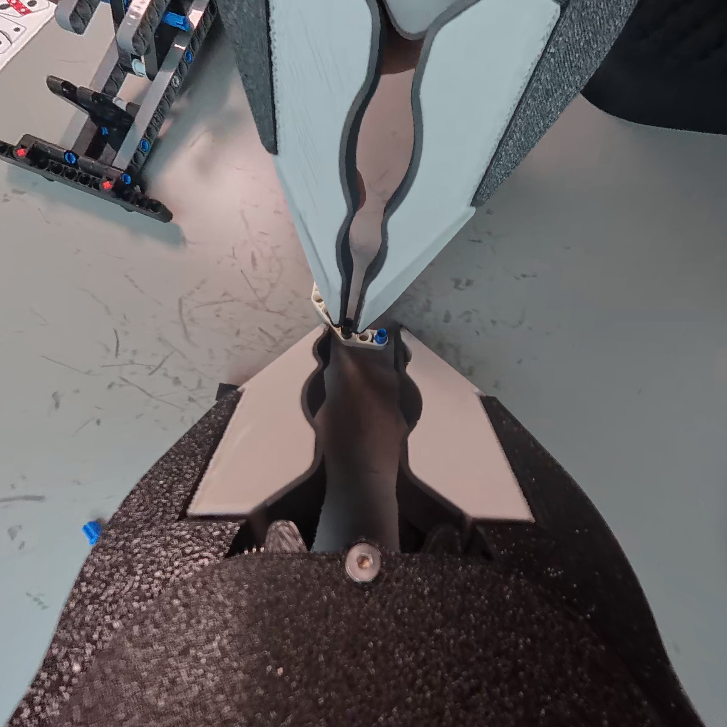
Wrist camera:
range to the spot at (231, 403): 0.091 metres
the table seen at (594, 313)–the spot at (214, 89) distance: 0.250 metres
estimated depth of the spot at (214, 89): 0.185 metres
